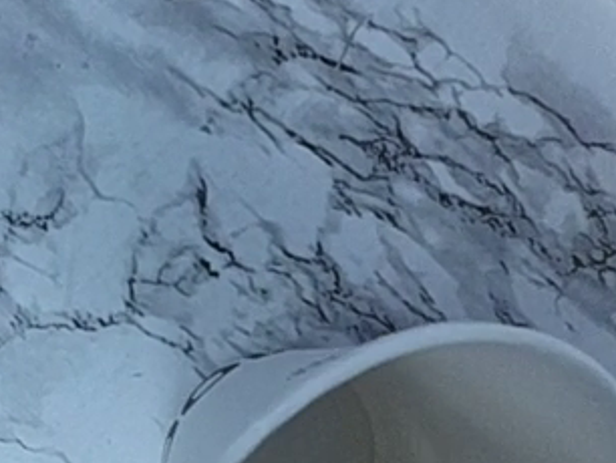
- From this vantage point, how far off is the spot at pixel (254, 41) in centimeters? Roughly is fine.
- 21 centimetres
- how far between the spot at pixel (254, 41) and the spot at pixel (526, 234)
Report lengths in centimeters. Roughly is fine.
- 11 centimetres
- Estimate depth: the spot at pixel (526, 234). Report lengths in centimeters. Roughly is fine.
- 22 centimetres
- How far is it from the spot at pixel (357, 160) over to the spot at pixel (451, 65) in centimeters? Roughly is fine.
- 5 centimetres
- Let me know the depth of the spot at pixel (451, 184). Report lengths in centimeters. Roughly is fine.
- 22 centimetres
